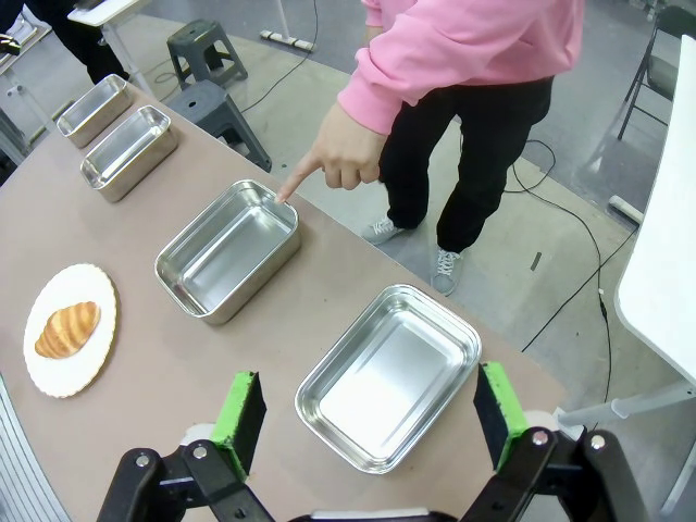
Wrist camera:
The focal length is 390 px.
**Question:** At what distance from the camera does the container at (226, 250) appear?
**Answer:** roughly 21 inches

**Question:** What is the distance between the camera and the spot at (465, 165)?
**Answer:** roughly 38 inches

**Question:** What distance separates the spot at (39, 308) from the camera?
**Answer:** roughly 21 inches

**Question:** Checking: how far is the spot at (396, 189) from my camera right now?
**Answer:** roughly 49 inches

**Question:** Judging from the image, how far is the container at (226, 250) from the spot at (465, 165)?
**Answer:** roughly 27 inches

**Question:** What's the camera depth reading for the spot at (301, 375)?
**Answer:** roughly 18 inches

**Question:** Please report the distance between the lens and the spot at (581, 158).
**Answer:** roughly 63 inches

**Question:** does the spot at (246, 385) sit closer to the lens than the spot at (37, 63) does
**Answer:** yes

